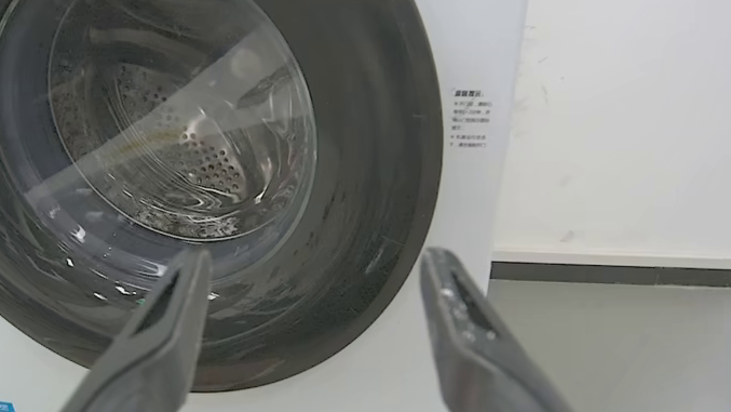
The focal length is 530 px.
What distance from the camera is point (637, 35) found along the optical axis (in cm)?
97.7

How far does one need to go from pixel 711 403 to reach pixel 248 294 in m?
0.766

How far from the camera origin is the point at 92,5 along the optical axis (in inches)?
17.08

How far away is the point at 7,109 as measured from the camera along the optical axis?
0.455m

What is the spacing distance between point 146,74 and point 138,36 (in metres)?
0.035

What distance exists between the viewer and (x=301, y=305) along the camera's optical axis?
0.471 meters

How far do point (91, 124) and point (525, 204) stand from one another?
2.806ft

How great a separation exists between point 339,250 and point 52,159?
0.296m

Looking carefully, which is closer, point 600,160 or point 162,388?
point 162,388

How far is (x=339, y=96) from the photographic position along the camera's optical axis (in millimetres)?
400

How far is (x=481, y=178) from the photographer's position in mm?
461

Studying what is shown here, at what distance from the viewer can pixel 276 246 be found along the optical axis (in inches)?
18.97

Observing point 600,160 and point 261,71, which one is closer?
point 261,71

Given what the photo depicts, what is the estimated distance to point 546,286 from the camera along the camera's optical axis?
1162 millimetres

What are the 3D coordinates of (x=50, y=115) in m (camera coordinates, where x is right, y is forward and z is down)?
(-0.300, 0.478, -0.087)

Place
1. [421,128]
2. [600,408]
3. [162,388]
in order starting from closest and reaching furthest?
[162,388], [421,128], [600,408]

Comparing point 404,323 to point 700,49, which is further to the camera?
point 700,49

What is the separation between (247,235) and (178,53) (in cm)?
17.7

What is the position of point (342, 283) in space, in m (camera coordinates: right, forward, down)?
(-0.021, 0.456, 0.067)

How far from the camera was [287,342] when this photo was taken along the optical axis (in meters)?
0.479

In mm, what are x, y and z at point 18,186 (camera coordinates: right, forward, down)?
(-332, 475, -20)

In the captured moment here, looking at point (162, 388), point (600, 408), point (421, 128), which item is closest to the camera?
point (162, 388)

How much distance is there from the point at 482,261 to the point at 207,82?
0.295 m
